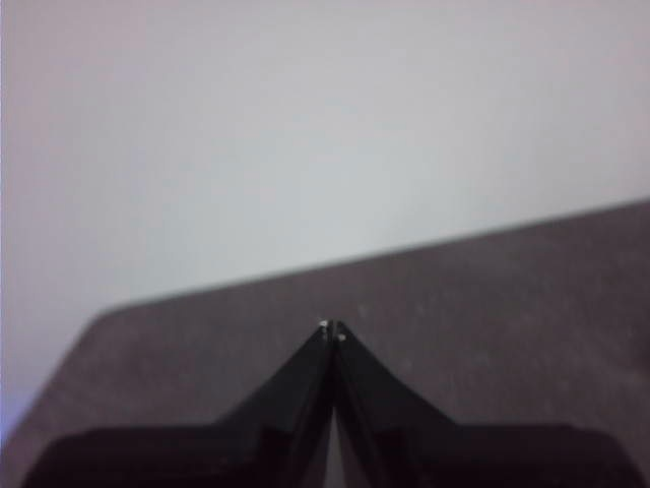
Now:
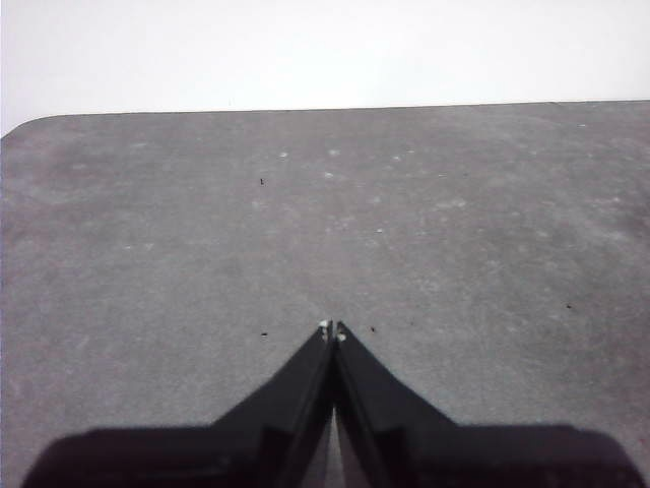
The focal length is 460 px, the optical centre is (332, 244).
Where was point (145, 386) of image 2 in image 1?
out of view
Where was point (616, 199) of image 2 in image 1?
[631, 333]
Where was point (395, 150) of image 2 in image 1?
[417, 299]
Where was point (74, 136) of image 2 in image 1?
[137, 325]
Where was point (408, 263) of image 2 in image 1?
hidden
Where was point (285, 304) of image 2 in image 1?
out of view
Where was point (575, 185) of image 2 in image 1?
[588, 320]
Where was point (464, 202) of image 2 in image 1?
[487, 356]
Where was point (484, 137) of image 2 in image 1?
[497, 271]
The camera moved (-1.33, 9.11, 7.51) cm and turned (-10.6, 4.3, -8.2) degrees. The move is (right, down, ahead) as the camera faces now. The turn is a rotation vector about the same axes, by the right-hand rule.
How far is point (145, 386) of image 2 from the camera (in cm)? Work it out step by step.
In image 1: out of view, so can't triangulate
Depth ≈ 26.9 cm
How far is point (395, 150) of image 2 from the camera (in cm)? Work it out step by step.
In image 1: (417, 299)
Lens distortion: small
With the camera's turn undone = (417, 299) rotated by (10.6, -4.3, 8.2) degrees = (379, 223)
Disparity in y = 223 - 150 = 73 px
Pixels from centre = 223 - 244 = -21 px
Depth = (focal length * move down - pixels from centre * move ahead) / disparity = (460 * 9.11 - (-21) * 7.51) / 73 = (4190.6 - (-157.71)) / 73 = 4348.31 / 73 = 59.6 cm
